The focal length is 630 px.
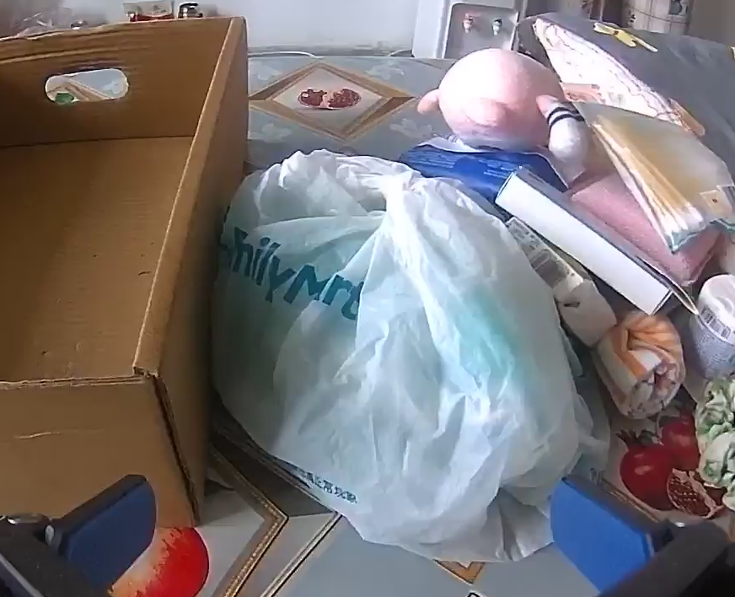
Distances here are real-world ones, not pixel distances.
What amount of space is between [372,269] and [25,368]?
22.8 cm

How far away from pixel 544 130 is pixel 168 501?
32.7 cm

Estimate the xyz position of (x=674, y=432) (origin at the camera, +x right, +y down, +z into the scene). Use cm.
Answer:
(18.1, 7.7, 33.1)

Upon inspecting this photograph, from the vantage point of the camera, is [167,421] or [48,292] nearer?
[167,421]

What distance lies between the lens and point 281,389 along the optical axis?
25.9cm

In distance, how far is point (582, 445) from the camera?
273 millimetres

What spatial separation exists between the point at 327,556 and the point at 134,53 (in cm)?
43.5

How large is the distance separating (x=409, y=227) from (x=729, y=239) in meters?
0.284

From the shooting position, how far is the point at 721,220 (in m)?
0.363

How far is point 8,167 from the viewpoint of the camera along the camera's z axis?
1.629 feet

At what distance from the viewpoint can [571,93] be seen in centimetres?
56.6

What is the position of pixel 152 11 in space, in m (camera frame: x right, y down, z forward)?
(-0.686, -0.938, 1.799)

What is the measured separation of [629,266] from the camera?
318 mm

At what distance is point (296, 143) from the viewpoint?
1.841 ft

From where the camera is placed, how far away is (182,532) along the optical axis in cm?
26.4

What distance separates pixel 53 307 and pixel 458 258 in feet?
0.890

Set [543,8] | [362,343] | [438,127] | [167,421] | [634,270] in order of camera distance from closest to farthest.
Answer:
[167,421] < [362,343] < [634,270] < [438,127] < [543,8]

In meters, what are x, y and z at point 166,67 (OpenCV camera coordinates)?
(-0.172, -0.201, 0.497)

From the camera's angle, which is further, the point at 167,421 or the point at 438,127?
the point at 438,127

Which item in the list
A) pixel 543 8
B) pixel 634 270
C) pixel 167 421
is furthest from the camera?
pixel 543 8

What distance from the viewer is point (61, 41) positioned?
1.540 ft

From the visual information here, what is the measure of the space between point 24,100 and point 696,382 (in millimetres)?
587
